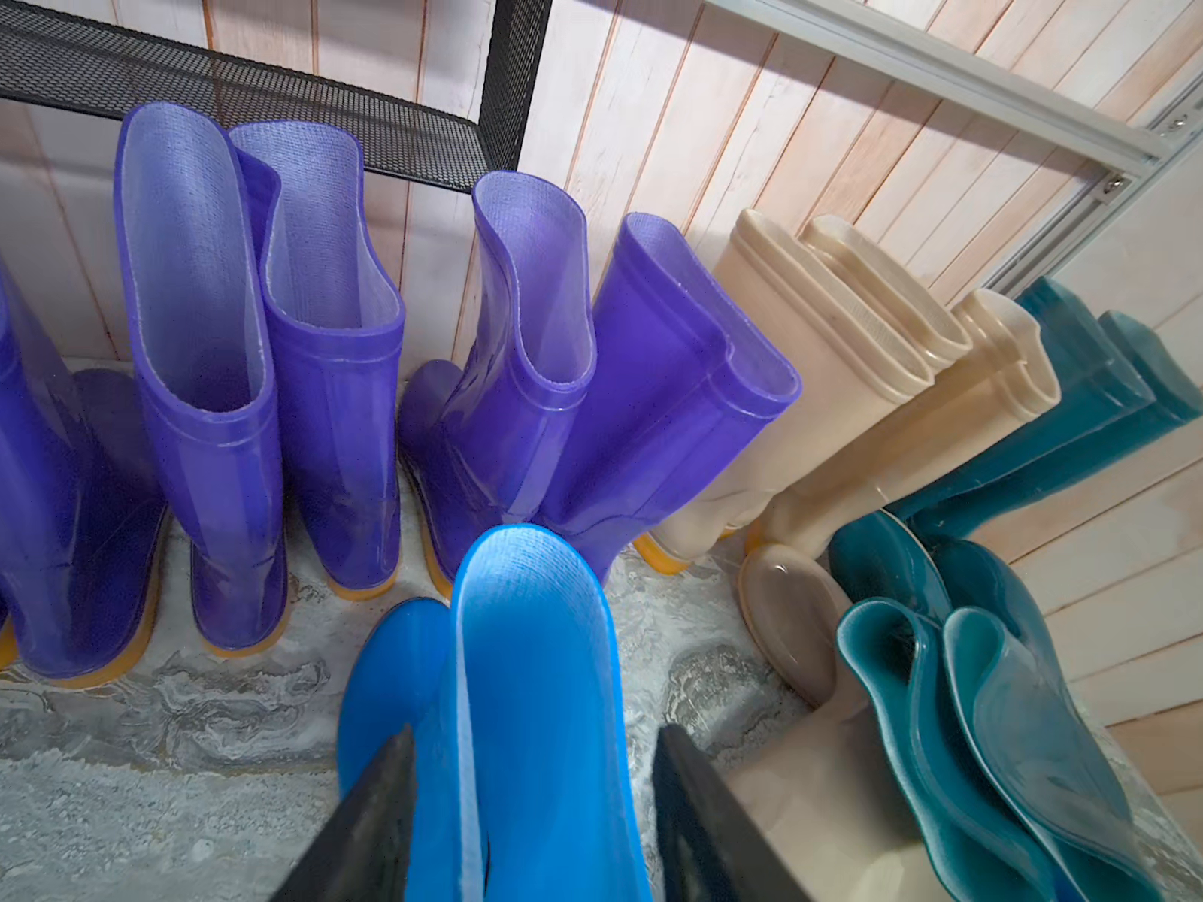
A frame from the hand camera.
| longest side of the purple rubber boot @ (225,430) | 28 centimeters |
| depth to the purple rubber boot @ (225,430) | 15 centimeters |
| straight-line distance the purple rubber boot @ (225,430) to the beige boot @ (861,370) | 32 centimeters |
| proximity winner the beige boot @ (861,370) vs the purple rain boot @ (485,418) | The purple rain boot |
